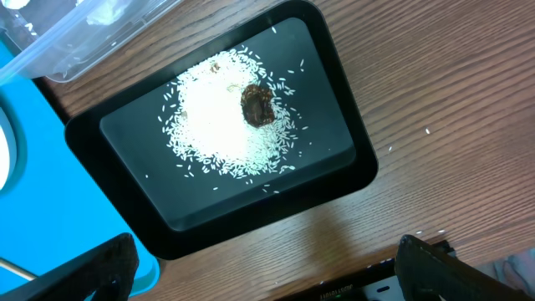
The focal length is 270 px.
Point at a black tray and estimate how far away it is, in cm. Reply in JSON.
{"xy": [182, 218], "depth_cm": 34.2}
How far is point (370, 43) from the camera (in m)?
0.262
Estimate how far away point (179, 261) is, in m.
0.370
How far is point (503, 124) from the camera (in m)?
0.285
